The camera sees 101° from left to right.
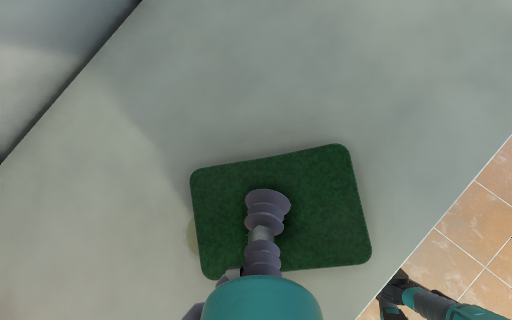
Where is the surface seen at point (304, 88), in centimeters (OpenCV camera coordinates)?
(3.6, -5.3, 15.8)

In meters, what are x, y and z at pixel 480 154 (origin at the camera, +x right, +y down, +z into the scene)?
(0.144, -0.004, 0.138)

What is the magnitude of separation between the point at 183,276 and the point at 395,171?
16.4 cm

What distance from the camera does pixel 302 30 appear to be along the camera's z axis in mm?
163

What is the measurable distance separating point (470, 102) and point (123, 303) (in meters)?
0.28

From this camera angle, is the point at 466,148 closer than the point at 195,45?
Yes

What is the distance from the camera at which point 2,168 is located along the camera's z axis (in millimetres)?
184

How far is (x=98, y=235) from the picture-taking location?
0.17 meters

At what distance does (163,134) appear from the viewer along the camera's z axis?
16.8cm

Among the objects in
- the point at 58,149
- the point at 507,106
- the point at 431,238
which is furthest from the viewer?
the point at 431,238

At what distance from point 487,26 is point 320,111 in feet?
0.41

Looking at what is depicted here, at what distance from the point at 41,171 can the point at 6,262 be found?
77mm

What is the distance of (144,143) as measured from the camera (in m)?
0.17

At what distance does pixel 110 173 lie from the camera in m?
0.17

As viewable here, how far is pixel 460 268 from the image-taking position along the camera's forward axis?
1.16 m

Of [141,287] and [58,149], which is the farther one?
[58,149]

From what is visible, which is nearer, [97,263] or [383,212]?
[383,212]

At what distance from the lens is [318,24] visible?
162 mm

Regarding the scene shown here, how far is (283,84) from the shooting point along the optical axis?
0.16 m

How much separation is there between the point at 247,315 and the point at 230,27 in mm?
188

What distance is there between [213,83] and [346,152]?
0.370ft

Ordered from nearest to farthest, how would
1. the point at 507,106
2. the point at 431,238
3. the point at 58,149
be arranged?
the point at 507,106 < the point at 58,149 < the point at 431,238

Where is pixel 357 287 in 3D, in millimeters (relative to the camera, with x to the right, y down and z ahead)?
(65, 82, 138)
